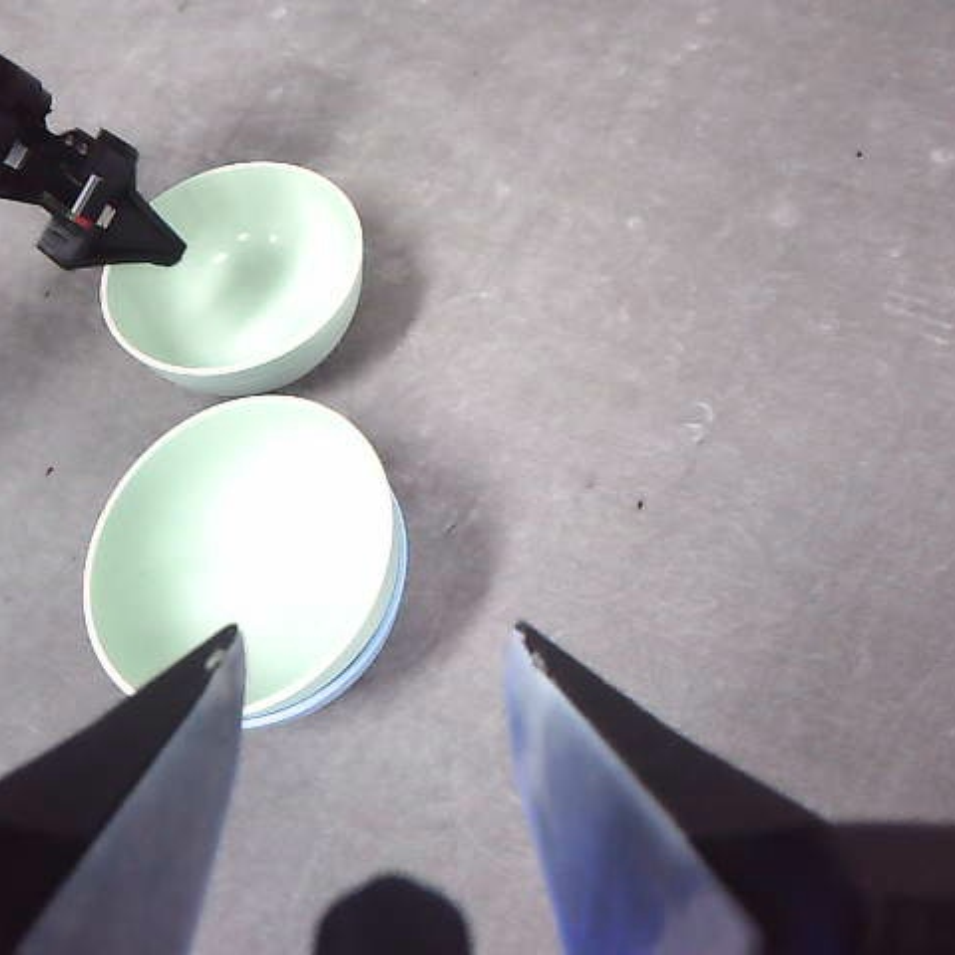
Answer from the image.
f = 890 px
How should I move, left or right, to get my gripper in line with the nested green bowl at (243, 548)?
Hmm, left.

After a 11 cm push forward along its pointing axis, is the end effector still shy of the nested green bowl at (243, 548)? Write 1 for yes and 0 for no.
1

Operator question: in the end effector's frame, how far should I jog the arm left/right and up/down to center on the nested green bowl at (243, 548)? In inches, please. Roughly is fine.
The gripper should go 2 in left and 4 in down.

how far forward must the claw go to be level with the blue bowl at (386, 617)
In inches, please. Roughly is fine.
About 8 in along the axis.

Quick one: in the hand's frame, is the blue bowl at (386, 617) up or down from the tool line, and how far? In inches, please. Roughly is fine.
The up/down move of the end effector in its own frame that lines it up with the blue bowl at (386, 617) is 4 in down.

